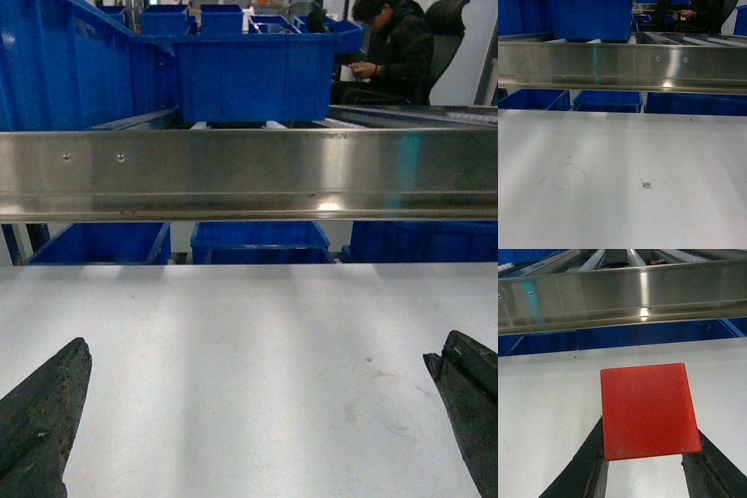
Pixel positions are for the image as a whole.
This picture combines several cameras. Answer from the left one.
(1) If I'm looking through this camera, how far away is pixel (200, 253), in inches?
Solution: 47.2 in
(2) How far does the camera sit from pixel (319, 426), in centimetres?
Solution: 33.4 cm
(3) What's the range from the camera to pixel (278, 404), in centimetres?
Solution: 35.3 cm
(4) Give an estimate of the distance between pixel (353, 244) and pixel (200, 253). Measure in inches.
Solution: 16.5 in
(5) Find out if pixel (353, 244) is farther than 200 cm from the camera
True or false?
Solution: false
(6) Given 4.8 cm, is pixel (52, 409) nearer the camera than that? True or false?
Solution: false
